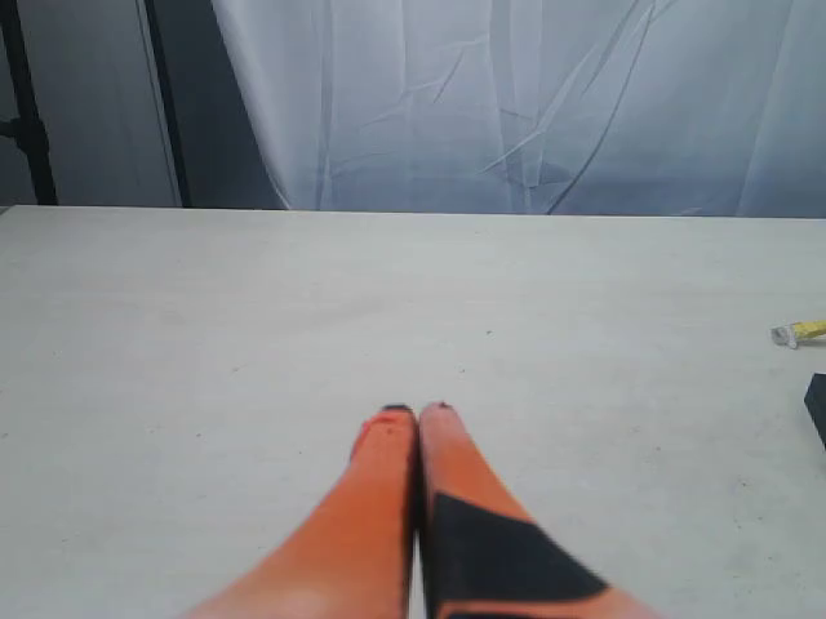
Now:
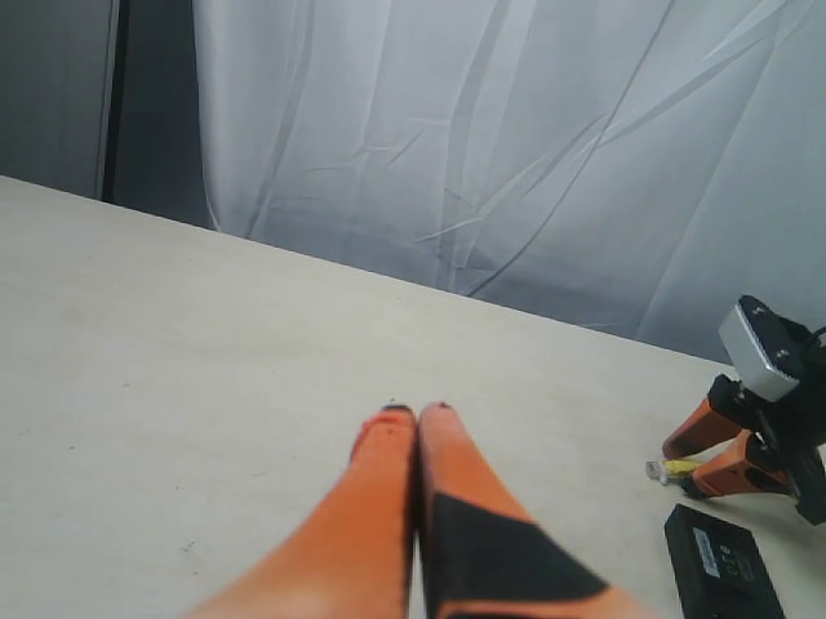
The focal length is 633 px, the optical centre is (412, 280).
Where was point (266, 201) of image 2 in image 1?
[327, 169]
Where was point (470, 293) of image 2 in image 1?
[549, 209]
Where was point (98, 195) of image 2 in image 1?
[177, 201]
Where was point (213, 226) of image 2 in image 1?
[283, 205]
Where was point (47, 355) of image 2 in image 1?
[162, 357]
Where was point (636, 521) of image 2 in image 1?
[771, 400]
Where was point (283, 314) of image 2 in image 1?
[366, 272]
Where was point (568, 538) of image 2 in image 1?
[698, 430]
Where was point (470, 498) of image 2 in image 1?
on the gripper
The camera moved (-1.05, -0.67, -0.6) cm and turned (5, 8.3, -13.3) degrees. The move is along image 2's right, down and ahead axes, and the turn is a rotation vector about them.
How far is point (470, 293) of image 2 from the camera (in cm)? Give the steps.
Match in image 1: (549, 209)
Lens distortion: small
With the camera's turn undone = (549, 209) rotated by (-5, -8.3, 13.3) degrees = (462, 287)
Disparity in x = 462 − 470 = -8 px, too small to triangulate
Estimated depth ≈ 80.1 cm
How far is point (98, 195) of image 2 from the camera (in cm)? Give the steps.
Match in image 1: (177, 201)
Lens distortion: small
With the camera's turn undone = (177, 201) rotated by (-5, -8.3, 13.3) degrees = (90, 187)
Disparity in x = 90 − 98 = -8 px, too small to triangulate
Estimated depth ≈ 93.5 cm
